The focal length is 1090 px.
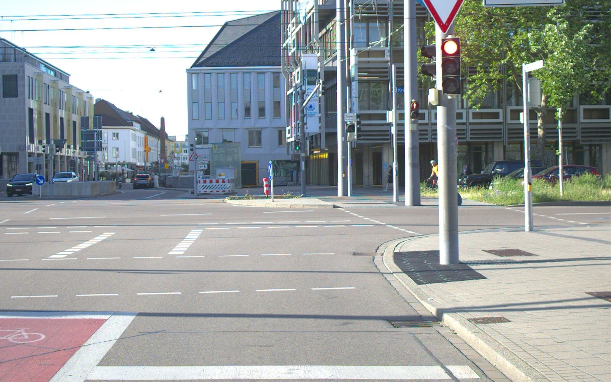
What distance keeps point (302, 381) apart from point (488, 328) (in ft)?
8.13

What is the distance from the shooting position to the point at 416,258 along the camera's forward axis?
1753cm

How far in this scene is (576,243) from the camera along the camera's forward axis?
64.6 ft

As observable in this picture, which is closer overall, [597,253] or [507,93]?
[597,253]

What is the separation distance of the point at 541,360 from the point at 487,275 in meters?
6.37

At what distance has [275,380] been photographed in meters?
7.72

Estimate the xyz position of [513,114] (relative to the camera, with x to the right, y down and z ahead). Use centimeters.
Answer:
(1368, -472, 7104)

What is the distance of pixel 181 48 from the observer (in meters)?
38.4

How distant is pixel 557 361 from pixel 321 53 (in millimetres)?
69279

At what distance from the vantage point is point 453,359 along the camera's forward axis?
8.56m

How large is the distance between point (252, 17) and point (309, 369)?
3161 centimetres

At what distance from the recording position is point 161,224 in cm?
2679

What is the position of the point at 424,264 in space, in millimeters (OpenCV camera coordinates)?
(1806, 1146, 16251)

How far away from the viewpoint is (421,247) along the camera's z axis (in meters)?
19.4

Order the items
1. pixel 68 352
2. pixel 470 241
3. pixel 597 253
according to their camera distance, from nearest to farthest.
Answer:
pixel 68 352 → pixel 597 253 → pixel 470 241

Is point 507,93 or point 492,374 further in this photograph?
point 507,93

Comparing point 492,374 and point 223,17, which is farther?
point 223,17

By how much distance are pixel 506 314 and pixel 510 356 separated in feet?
7.37

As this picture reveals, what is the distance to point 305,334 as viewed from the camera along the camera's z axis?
971 cm

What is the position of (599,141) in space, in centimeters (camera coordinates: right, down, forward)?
(1949, -295, 7174)

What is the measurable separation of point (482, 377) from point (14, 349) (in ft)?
12.4

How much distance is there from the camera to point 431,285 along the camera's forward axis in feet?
44.6

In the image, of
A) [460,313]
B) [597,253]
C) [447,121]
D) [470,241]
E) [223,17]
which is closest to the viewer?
[460,313]
